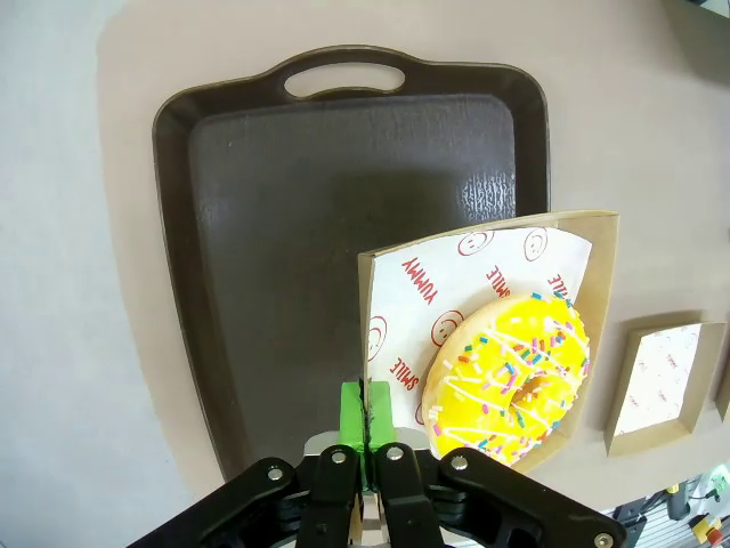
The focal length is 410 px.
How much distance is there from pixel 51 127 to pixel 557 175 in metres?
0.448

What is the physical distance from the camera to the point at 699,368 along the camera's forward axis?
1.141 feet

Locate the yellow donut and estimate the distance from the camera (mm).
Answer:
[509,384], 160 mm

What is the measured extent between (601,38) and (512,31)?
0.084m

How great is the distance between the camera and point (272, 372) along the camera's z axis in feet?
1.130

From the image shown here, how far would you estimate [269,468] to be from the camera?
0.095 metres

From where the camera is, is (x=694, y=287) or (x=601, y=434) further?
(x=601, y=434)

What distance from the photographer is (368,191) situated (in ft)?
0.988

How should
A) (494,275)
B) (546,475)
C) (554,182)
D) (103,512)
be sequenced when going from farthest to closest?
(103,512)
(546,475)
(554,182)
(494,275)

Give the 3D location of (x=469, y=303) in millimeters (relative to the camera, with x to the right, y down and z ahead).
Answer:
(41, 9, 157)

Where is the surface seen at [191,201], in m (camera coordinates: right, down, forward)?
(-0.136, -0.061, 0.302)

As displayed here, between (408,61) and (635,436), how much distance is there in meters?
0.436

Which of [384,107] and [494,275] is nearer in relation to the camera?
[494,275]

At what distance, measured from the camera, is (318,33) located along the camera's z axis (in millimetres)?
270

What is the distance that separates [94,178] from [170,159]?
0.092m

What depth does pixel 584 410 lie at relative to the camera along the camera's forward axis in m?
0.362

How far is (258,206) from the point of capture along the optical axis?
305mm

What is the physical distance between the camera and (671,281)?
1.060 ft
